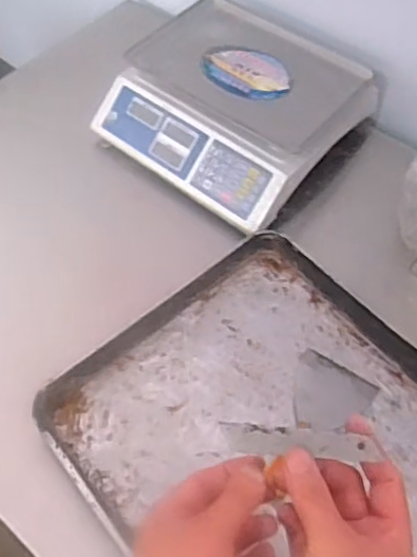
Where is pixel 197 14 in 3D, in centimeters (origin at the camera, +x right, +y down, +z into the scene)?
(-1.8, -45.5, 108.8)

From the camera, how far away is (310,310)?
0.89 metres

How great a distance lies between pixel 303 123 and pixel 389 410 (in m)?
0.41

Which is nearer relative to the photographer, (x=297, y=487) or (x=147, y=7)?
(x=297, y=487)

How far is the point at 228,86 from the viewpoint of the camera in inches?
38.53

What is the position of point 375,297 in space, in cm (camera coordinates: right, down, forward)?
(25.3, 2.8, 100.0)

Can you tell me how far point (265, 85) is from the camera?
0.97m

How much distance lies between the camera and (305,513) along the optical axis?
16.20 inches

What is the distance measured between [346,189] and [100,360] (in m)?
0.52

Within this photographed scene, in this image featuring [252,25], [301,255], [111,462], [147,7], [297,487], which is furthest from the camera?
[147,7]

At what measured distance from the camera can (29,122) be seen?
3.608ft

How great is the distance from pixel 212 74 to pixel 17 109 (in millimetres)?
360

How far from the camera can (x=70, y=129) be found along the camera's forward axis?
3.593 feet

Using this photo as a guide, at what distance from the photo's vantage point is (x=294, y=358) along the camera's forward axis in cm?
84.5

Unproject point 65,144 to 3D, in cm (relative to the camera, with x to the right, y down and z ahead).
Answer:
(-24.3, -22.8, 109.0)

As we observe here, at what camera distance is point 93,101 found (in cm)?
110.8

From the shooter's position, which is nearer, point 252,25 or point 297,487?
point 297,487

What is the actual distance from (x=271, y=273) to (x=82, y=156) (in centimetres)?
39.9

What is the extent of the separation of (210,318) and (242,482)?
0.46 metres

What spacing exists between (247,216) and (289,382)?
240 mm

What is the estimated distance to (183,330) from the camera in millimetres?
863

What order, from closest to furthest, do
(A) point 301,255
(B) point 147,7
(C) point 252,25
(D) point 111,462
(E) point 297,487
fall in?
(E) point 297,487
(D) point 111,462
(A) point 301,255
(C) point 252,25
(B) point 147,7

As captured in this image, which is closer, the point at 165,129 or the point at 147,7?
the point at 165,129
